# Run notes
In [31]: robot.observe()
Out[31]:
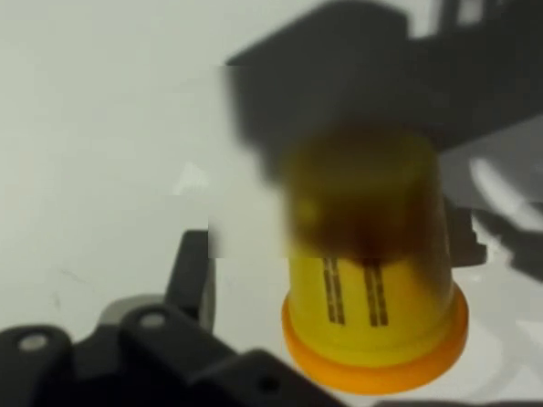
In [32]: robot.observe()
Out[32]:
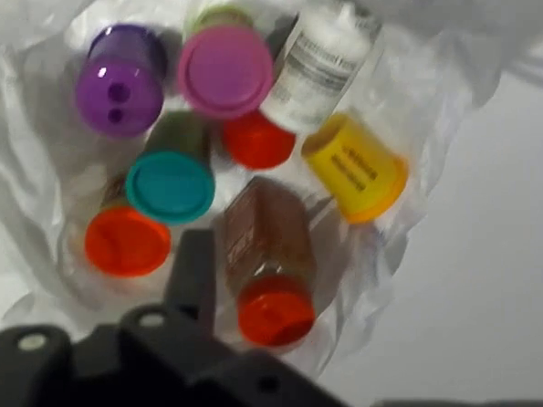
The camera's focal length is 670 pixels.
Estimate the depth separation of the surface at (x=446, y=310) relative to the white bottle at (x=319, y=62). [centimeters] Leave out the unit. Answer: 20.5
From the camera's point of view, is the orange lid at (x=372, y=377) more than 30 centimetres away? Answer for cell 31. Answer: No
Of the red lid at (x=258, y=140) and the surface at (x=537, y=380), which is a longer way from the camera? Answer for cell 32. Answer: surface at (x=537, y=380)
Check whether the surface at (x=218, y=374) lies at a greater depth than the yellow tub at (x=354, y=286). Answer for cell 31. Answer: No
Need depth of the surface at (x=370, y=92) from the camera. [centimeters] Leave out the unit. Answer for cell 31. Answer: 17.5
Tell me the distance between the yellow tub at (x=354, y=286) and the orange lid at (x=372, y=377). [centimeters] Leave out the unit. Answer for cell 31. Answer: 2.7
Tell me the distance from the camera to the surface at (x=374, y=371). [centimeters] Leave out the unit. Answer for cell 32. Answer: 60.1
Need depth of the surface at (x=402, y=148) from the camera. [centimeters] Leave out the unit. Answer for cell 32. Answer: 38.7
